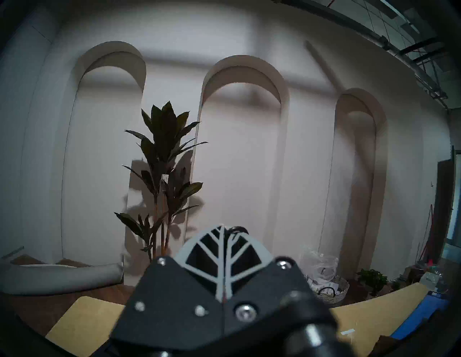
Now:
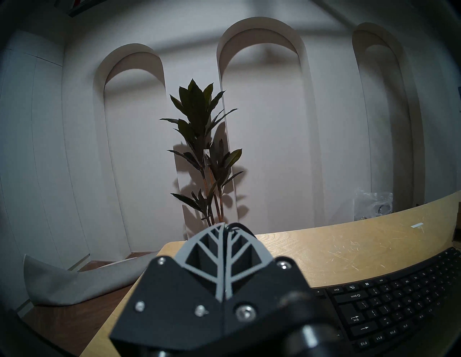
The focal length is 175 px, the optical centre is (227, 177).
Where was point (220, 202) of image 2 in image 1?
[167, 232]
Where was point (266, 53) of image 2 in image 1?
[251, 94]
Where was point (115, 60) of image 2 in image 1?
[102, 52]
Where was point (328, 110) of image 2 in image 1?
[294, 165]
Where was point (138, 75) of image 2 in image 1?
[119, 75]
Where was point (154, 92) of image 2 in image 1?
[131, 97]
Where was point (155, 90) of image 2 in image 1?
[133, 95]
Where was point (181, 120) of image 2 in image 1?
[146, 138]
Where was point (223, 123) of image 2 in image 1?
[191, 152]
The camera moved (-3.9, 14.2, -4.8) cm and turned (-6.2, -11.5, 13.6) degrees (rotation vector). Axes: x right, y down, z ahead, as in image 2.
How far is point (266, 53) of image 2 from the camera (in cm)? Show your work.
In image 1: (251, 94)
Lens distortion: too large to triangulate
Depth by eye: about 158.8 cm
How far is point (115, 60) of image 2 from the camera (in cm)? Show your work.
In image 1: (102, 52)
Lens distortion: too large to triangulate
Depth by eye: about 160.2 cm
